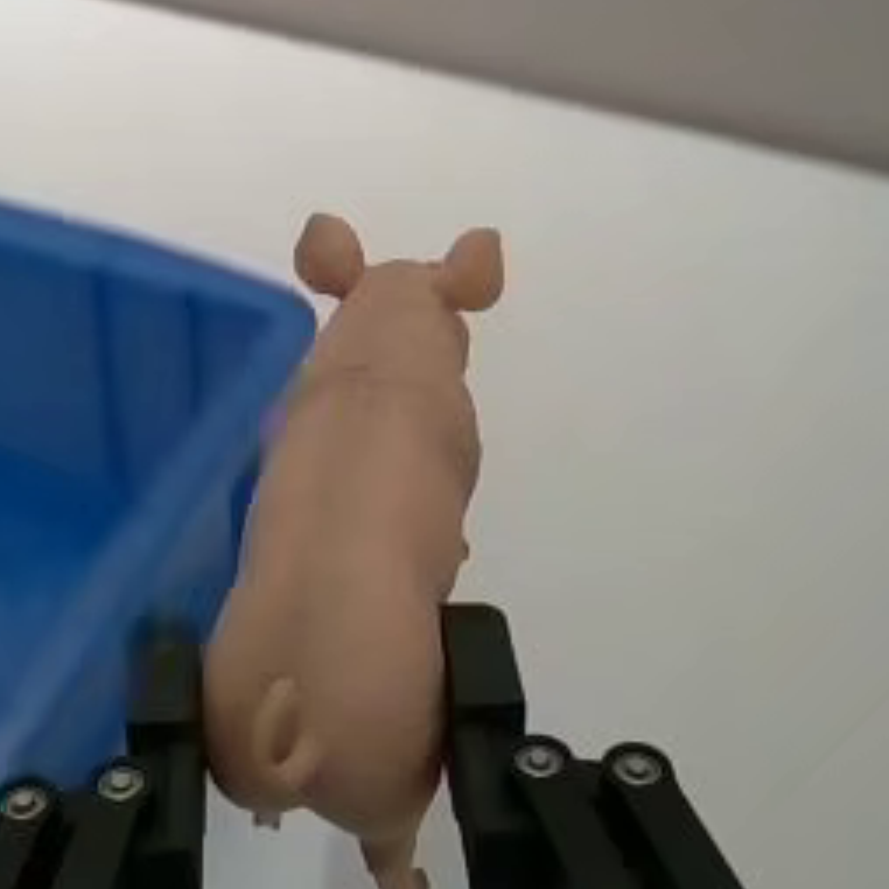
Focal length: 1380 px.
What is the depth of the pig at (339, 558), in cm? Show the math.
Physical span: about 2.7 cm
Endpoints: (243, 546), (455, 573)
Span in pixels = sqrt((455 - 243)^2 + (573 - 546)^2) = 214 px
Distance = focal length * physical span / span in pixels = 1380 * 2.7 / 214 = 17.4 cm
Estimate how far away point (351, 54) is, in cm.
52.2
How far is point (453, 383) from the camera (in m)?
0.18
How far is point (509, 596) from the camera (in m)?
0.33
